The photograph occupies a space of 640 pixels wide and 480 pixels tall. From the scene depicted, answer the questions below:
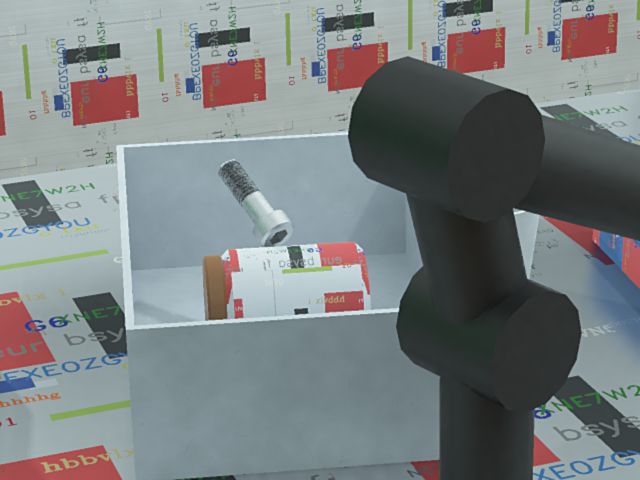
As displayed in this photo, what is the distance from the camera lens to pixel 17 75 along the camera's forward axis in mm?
2092

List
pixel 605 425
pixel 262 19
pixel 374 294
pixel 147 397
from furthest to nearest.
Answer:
1. pixel 262 19
2. pixel 374 294
3. pixel 605 425
4. pixel 147 397

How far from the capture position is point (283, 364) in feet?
4.349

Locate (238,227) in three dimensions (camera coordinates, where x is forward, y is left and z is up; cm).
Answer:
(168.7, 7.3, 1.1)

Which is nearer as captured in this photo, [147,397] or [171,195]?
[147,397]

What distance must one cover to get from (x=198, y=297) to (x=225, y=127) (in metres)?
0.598

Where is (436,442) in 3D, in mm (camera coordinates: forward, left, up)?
(1364, -84, -146)

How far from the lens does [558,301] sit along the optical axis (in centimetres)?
115.1

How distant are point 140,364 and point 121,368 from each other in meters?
0.207

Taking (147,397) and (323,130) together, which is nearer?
(147,397)

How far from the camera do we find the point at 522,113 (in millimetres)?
1081

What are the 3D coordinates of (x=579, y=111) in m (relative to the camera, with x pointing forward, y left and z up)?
(2.081, -0.285, 0.141)

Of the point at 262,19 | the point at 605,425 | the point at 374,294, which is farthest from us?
the point at 262,19

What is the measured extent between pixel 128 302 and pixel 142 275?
1.107ft

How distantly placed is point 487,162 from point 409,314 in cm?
14.4

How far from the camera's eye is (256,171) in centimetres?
166.8

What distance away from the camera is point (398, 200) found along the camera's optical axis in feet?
5.560

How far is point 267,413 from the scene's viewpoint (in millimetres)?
1339

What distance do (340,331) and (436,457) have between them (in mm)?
126

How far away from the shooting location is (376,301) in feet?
5.311

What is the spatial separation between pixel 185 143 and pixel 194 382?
1.239 feet

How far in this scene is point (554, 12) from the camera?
2304 mm
